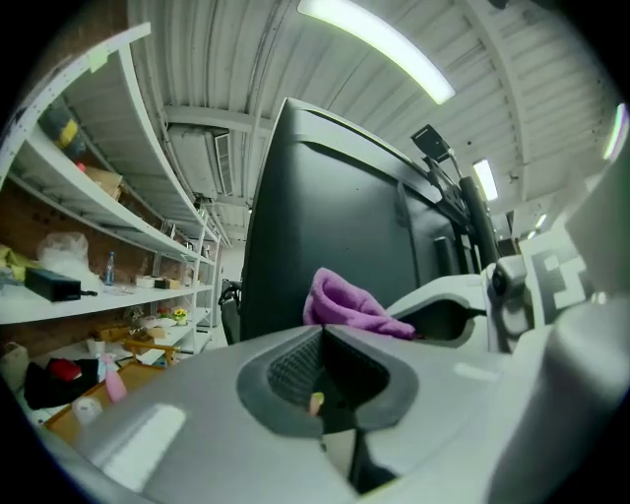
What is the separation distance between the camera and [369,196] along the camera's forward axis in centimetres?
25.9

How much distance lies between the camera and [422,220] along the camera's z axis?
32.6 centimetres

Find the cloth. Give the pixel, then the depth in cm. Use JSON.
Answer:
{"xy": [348, 305], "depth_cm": 13.6}

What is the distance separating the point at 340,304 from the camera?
139 mm

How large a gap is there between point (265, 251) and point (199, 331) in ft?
10.485

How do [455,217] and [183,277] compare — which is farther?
[183,277]

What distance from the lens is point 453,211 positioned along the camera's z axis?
0.847ft

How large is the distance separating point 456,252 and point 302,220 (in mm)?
419

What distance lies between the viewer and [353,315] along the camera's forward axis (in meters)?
0.122

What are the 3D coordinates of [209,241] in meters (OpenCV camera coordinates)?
(-2.007, -0.194, 2.365)

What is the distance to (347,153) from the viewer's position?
0.867 ft

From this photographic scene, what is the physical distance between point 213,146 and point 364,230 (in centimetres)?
201.3

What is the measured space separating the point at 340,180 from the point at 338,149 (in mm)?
80

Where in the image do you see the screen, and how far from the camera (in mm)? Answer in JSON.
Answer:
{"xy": [324, 226], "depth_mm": 205}

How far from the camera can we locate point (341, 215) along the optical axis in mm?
221

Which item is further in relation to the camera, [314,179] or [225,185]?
[225,185]

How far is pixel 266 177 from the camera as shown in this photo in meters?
0.206

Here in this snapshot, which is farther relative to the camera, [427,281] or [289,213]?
[427,281]

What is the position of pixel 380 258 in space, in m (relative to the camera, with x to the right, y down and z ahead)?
(0.100, 0.010, 0.230)
